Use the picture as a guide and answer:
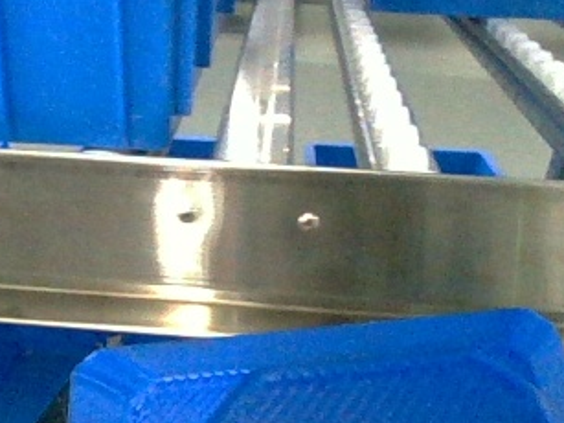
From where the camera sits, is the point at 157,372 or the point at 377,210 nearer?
the point at 157,372

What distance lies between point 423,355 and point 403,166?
361 millimetres

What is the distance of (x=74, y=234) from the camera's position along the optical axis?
35.1 cm

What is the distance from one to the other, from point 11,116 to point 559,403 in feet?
1.200

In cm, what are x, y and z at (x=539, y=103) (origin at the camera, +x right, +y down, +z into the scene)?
(20.5, -8.6, 60.9)

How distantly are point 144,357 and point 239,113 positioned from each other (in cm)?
35.0

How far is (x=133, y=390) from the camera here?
6.7 centimetres

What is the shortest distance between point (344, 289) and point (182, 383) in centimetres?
29.9

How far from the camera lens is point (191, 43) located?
1.294ft

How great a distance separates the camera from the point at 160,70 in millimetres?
376

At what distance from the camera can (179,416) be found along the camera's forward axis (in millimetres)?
66

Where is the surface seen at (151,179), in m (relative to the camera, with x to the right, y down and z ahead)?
(-0.060, -0.015, 0.335)

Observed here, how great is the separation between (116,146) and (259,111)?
0.275ft

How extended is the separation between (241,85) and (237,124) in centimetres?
6.8

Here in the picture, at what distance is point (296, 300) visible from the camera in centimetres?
36.6

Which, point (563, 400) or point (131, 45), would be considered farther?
point (131, 45)

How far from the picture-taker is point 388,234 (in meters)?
0.348

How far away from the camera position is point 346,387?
6.7 centimetres

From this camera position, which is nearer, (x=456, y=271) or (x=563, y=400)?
(x=563, y=400)

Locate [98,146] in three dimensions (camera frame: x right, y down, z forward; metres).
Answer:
(-0.099, -0.035, 0.394)

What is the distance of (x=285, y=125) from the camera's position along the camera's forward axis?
1.364 feet
